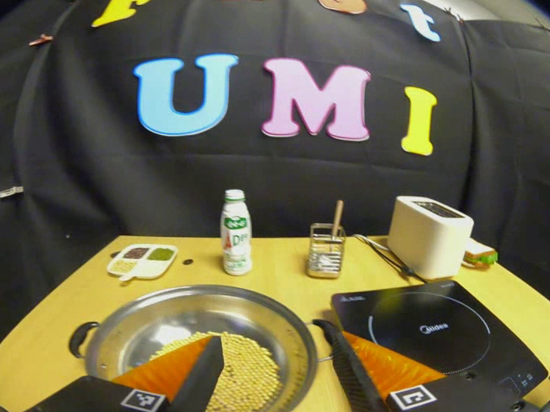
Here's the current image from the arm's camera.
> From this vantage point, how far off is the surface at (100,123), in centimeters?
64.2
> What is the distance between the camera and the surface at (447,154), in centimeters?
81.9
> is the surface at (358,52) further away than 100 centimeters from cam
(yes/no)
No.
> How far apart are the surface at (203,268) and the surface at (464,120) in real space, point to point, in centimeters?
115.5
